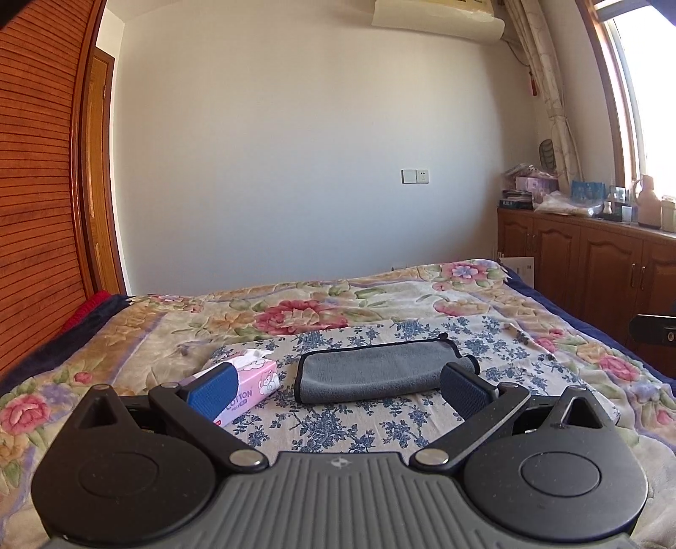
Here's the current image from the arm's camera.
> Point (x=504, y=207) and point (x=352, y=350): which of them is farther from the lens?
point (x=504, y=207)
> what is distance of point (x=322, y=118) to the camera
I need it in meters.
about 1.66 m
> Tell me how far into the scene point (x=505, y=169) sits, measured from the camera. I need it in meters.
about 1.82 m
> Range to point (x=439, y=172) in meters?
about 1.81 m
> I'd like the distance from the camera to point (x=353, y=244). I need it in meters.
about 1.89 m
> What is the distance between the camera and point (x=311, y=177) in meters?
about 1.75 m
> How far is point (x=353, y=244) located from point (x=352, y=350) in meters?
about 1.33 m
